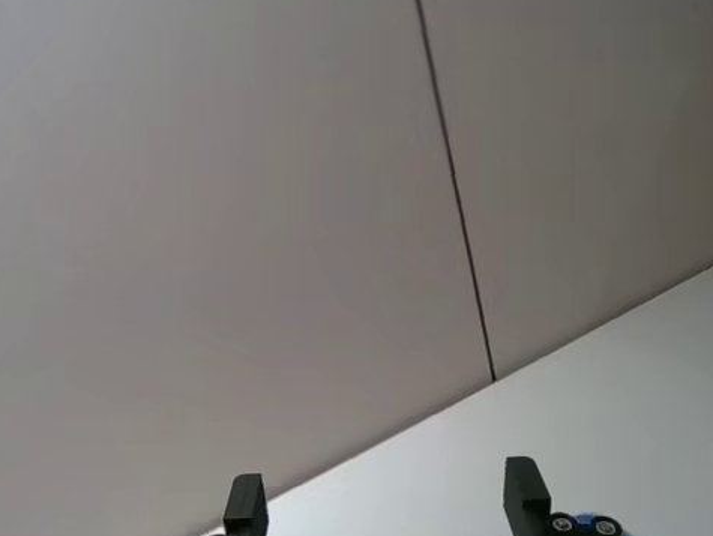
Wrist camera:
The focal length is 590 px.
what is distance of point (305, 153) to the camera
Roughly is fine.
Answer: It's roughly 48 cm from the lens.
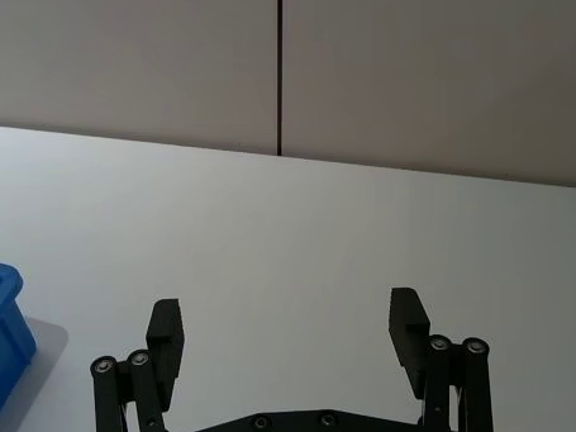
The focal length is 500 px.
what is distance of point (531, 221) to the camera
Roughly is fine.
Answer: It's roughly 44 cm from the lens.
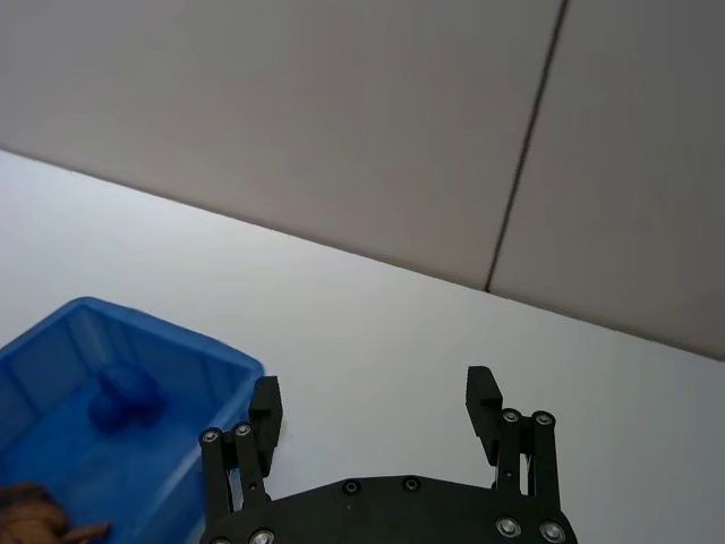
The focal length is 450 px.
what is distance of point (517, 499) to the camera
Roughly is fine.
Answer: It's roughly 11 cm from the lens.
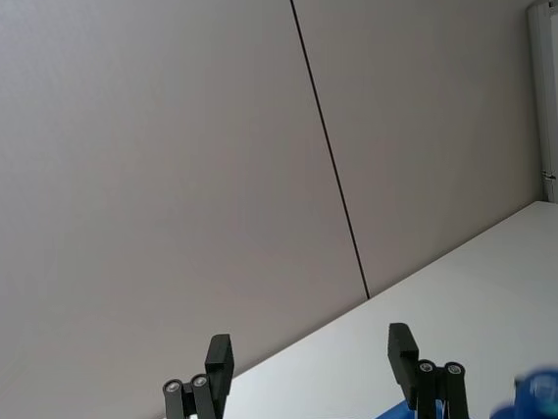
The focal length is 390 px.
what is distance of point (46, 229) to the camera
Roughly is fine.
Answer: It's roughly 41 cm from the lens.
